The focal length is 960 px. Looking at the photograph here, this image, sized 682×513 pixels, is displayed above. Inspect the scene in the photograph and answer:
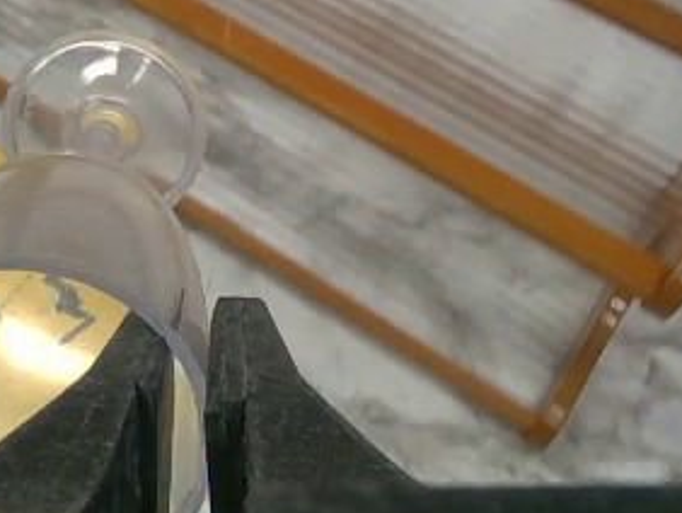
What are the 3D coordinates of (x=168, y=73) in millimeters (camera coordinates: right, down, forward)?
(-58, -61, 311)

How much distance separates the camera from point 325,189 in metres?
0.605

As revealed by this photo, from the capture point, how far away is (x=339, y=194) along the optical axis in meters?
0.604

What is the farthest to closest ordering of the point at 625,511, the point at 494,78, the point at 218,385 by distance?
the point at 494,78, the point at 218,385, the point at 625,511

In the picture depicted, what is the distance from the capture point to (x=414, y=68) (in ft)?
2.102

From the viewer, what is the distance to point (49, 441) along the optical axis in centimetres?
8.8

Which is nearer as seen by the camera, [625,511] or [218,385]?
[625,511]

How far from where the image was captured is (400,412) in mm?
558

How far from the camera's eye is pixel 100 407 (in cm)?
9.6

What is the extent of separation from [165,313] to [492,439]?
17.67 inches

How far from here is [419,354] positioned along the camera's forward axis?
54.3 centimetres

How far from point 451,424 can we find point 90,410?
18.80 inches

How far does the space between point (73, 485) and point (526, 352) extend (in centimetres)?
51.8

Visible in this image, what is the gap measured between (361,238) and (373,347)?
6.9 centimetres

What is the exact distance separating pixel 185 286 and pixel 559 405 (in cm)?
41.5

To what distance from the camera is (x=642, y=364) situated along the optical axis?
1.903 ft

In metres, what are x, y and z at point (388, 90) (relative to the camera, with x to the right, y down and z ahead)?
(0.030, -0.110, 0.633)

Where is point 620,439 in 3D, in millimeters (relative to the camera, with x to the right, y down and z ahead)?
(157, 103, 564)

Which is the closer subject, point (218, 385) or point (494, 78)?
point (218, 385)

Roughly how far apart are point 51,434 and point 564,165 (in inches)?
22.18

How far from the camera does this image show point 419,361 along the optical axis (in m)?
0.551

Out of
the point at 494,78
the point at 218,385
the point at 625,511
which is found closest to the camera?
the point at 625,511
